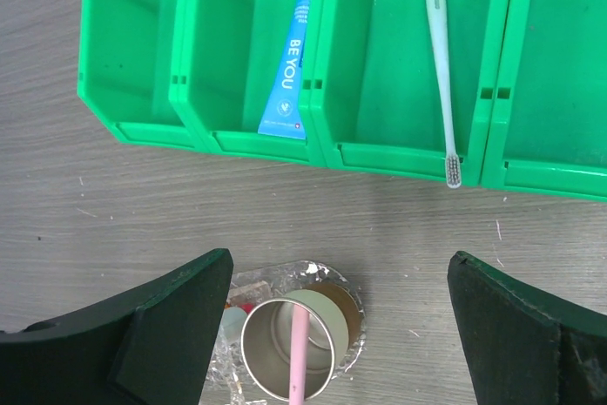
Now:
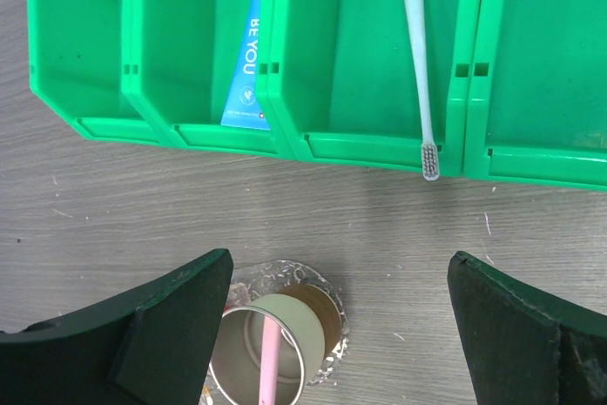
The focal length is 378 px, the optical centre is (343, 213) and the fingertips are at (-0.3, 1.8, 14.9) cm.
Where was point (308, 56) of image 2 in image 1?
[342, 75]
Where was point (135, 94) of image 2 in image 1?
[181, 102]
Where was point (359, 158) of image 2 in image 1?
[386, 167]
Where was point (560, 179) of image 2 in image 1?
[566, 190]
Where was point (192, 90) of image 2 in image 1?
[228, 100]
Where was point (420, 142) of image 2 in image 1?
[444, 154]
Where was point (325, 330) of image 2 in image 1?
[348, 325]
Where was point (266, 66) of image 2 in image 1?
[310, 82]
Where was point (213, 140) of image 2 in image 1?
[247, 147]
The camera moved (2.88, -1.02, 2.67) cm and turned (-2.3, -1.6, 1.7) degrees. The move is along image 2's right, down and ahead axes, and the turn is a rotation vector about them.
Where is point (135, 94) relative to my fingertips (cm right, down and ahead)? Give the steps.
Match in image 1: (181, 102)
Lens distortion: small
Corrected for the turn = (181, 102) rotated by (2.3, 1.6, -1.7) degrees = (188, 91)
Shift in x = 188 - 135 = 53 px
Pixels from centre = 188 - 343 = -155 px
Depth = (focal length * move right - pixels from centre * move ahead) / shift = (378 * 2.88 - (-155) * 2.67) / 53 = (1088.64 - (-413.85)) / 53 = 1502.49 / 53 = 28.3 cm
Right of the camera ≈ -15.8 cm
Down from the camera ≈ -9.0 cm
From the fingertips = (right, down, depth) - fingertips = (-15.8, -9.0, 28.3) - (-0.3, 1.8, 14.9) = (-15.5, -10.8, 13.4) cm
Would the fingertips close on that exact spot? no
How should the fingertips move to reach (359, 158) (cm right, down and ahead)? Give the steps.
Match in image 1: (386, 167)
Lens distortion: small
Corrected for the turn = (386, 167) rotated by (2.3, 1.6, -1.7) degrees = (395, 150)
Shift in x = 395 - 359 = 36 px
Pixels from centre = 395 - 343 = 52 px
Depth = (focal length * move right - pixels from centre * move ahead) / shift = (378 * 2.88 - 52 * 2.67) / 36 = (1088.64 - 138.84) / 36 = 949.8 / 36 = 26.4 cm
Right of the camera = (x - centre x) * depth / focal length = (359 - 343) * 26.4 / 378 = 1.1 cm
Down from the camera = (y - centre y) * depth / focal length = (158 - 213) * 26.4 / 378 = -3.8 cm
From the fingertips = (right, down, depth) - fingertips = (1.1, -3.8, 26.4) - (-0.3, 1.8, 14.9) = (1.4, -5.6, 11.5) cm
Would the fingertips close on that exact spot? no
